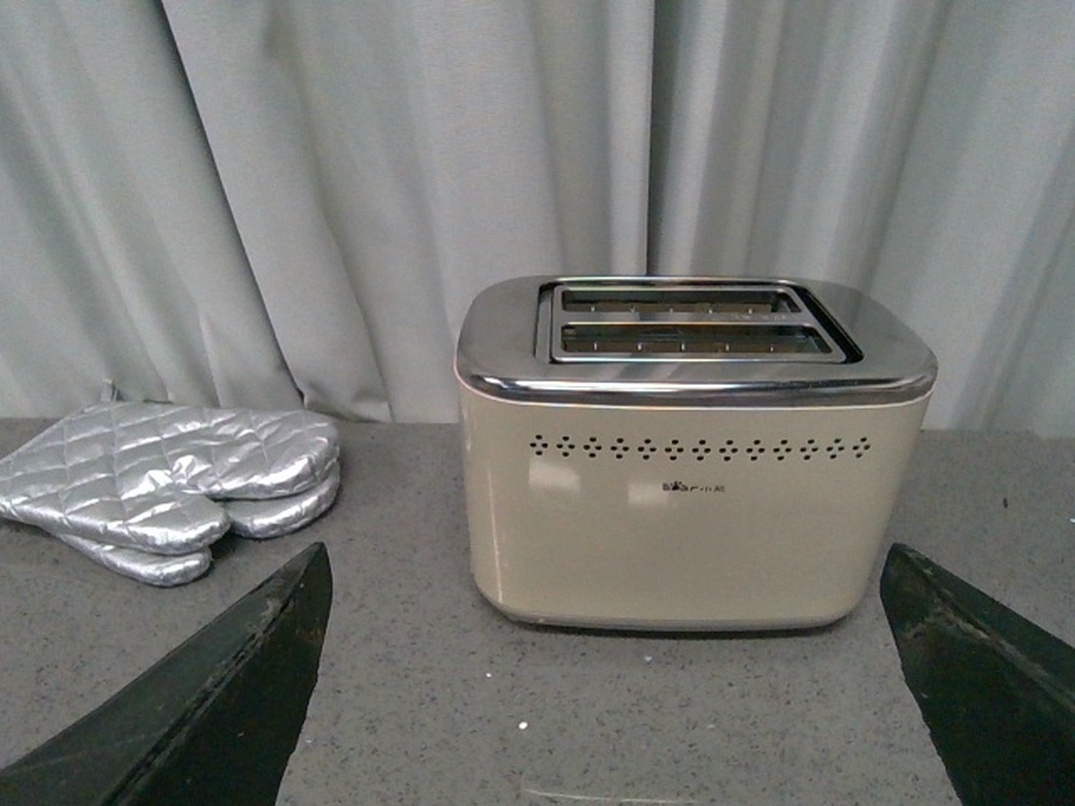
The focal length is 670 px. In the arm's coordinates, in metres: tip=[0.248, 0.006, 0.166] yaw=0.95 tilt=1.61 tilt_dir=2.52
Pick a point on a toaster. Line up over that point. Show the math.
Toaster: at (694, 486)
Where the gripper would land: below the image
Error right in the image ≈ 0.069 m
Error up in the image ≈ 0.208 m
Image right, in the arm's axes = (cos(yaw), sin(yaw)) = (cos(0.95), sin(0.95)) = (0.582, 0.813)
Image up, in the arm's axes = (-sin(yaw), cos(yaw)) = (-0.813, 0.582)
Move = error right × image right + error up × image up = 0.069 × (0.582, 0.813) + 0.208 × (-0.813, 0.582) = (-0.129, 0.177) m
Goal = tip + move = (0.248, 0.006) + (-0.129, 0.177) = (0.119, 0.183) m
Distance to move = √((-0.129)² + 0.177²) = 0.219 m
Lined up to begin with (within 0.02 m)? 0.219 ≥ 0.02, so no
